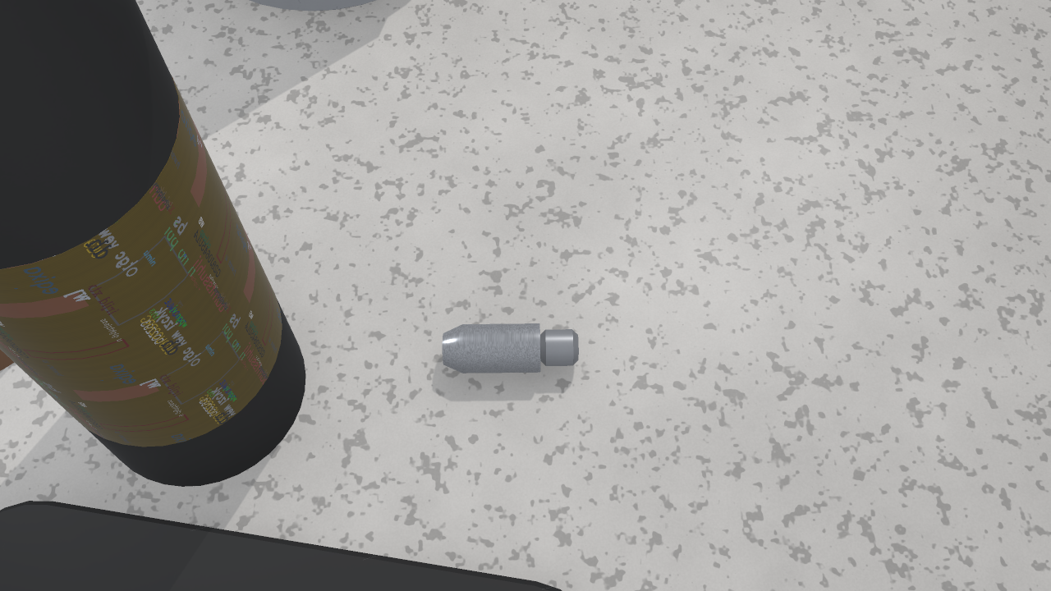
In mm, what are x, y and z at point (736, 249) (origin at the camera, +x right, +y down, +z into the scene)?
(85, -18, 396)

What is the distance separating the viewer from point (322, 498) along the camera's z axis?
0.35m

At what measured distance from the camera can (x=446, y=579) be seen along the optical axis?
32.3cm

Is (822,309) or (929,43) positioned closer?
(822,309)

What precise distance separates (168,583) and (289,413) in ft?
0.23

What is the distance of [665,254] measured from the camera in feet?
1.30

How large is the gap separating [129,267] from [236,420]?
0.10 metres

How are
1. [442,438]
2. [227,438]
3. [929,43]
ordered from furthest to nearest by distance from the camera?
[929,43]
[442,438]
[227,438]

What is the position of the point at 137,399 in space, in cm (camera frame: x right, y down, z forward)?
(-11.2, 3.0, 28.5)

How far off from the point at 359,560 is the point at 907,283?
0.23 meters

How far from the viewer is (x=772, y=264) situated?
39.2cm

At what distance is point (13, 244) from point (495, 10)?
29.3cm

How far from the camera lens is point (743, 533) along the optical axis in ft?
1.11

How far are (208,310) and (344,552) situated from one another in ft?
0.33

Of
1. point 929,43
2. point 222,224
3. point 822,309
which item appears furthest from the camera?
point 929,43

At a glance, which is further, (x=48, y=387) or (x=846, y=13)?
(x=846, y=13)

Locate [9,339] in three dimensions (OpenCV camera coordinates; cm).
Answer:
(-13.2, 1.1, 25.2)

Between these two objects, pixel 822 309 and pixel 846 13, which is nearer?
pixel 822 309

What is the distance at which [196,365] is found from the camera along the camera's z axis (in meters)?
0.29

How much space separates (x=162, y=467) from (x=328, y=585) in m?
0.07

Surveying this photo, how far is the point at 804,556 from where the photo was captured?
336 millimetres

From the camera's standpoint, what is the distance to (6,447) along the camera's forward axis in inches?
14.09

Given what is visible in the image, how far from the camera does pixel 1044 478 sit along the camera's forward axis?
1.143 ft
